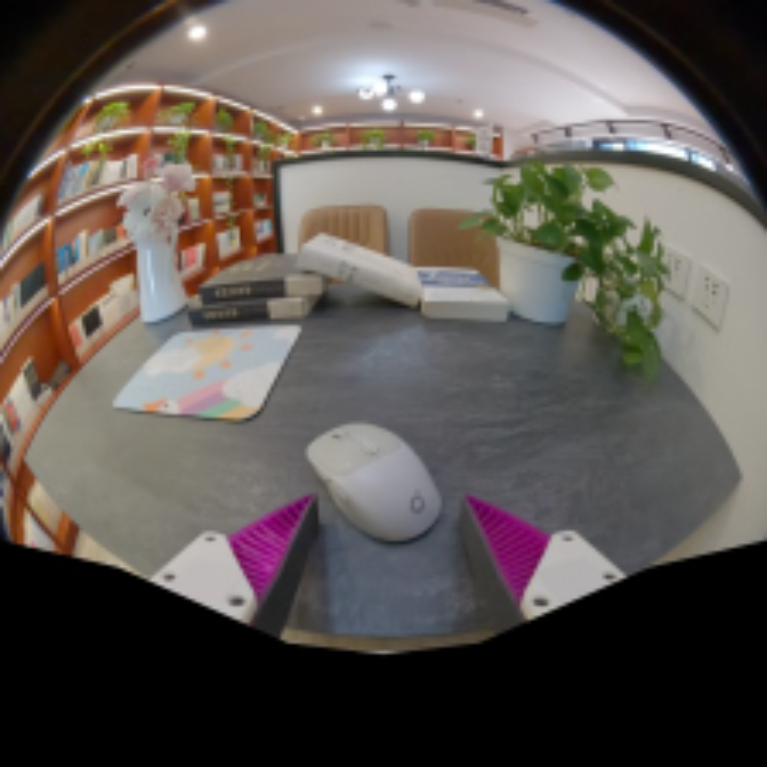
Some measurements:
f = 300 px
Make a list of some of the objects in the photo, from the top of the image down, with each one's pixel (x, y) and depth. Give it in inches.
potted green plant: [426, 138], 129.7 in
potted green plant: [371, 138], 130.6 in
potted green plant: [549, 224], 12.5 in
brown chair: [354, 224], 47.0 in
brown chair: [436, 237], 39.4 in
book: [337, 258], 17.2 in
book: [272, 275], 17.8 in
white vase: [532, 282], 16.5 in
white vase: [159, 285], 18.6 in
book: [446, 292], 18.5 in
book: [255, 309], 17.7 in
colorful mouse pad: [231, 374], 12.9 in
white computer mouse: [368, 470], 7.1 in

